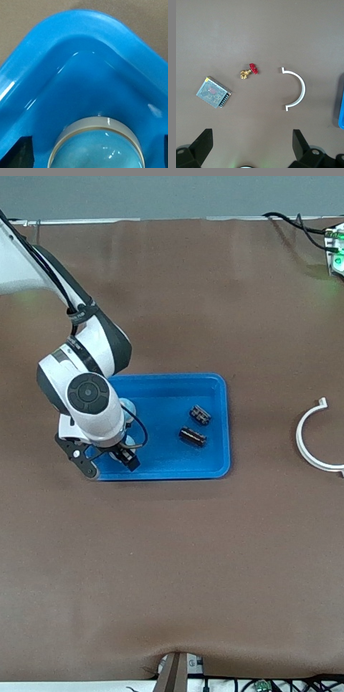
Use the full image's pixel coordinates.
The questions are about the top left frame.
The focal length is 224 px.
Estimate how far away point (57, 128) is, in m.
0.151
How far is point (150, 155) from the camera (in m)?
0.158
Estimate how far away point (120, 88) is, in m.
0.150
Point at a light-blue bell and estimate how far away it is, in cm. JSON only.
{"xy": [95, 161], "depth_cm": 12.4}
